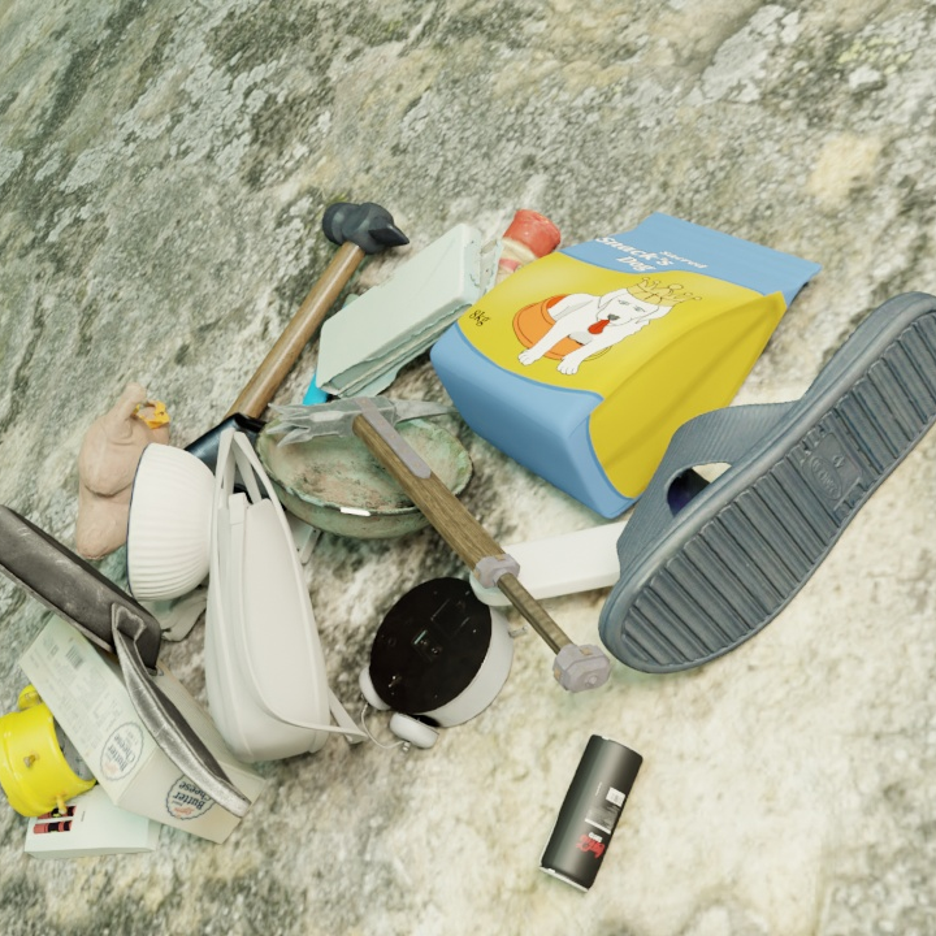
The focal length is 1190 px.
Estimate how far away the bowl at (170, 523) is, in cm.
88.3
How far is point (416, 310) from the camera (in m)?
0.898
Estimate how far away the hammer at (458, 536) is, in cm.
75.6
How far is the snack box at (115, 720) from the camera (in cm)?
88.6
